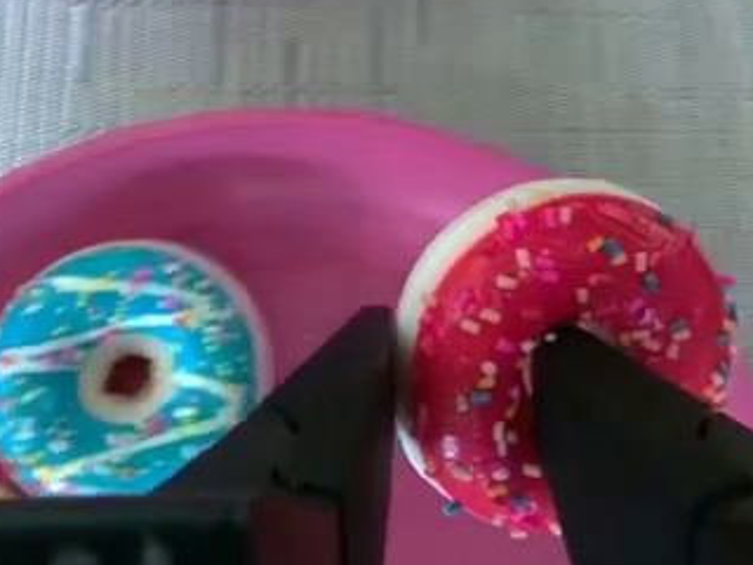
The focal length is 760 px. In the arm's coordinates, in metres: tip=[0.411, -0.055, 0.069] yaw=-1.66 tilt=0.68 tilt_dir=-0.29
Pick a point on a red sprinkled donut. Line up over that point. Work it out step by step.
Red sprinkled donut: at (490, 330)
Where the gripper would land: (474, 344)
Gap right in the picture ≈ -0.003 m
Gap up in the picture ≈ -0.001 m
Picture right, in the arm's axes = (cos(yaw), sin(yaw)) = (cos(-1.66), sin(-1.66)) = (-0.089, -0.996)
Picture up, in the arm's axes = (-sin(yaw), cos(yaw)) = (0.996, -0.089)
Move = gap right × picture right + gap up × picture up = -0.003 × (-0.089, -0.996) + (-0.001) × (0.996, -0.089) = (-0.001, 0.003) m
Target = tip + move = (0.411, -0.055) + (-0.001, 0.003) = (0.410, -0.052) m
Distance to move = √((-0.001)² + 0.003²) = 0.003 m
Lined up to begin with (within 0.02 m)? 0.003 < 0.02, so yes
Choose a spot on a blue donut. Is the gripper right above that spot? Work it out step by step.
Blue donut: at (123, 366)
Where the gripper would land: (474, 344)
Gap right in the picture ≈ -0.056 m
Gap up in the picture ≈ 0.000 m
Picture right, in the arm's axes = (cos(yaw), sin(yaw)) = (cos(-1.66), sin(-1.66)) = (-0.089, -0.996)
Picture up, in the arm's axes = (-sin(yaw), cos(yaw)) = (0.996, -0.089)
Move = gap right × picture right + gap up × picture up = -0.056 × (-0.089, -0.996) + 0.000 × (0.996, -0.089) = (0.005, 0.056) m
Target = tip + move = (0.411, -0.055) + (0.005, 0.056) = (0.416, 0.001) m
Distance to move = √(0.005² + 0.056²) = 0.056 m
Lined up (within 0.02 m)? 0.056 ≥ 0.02, so no
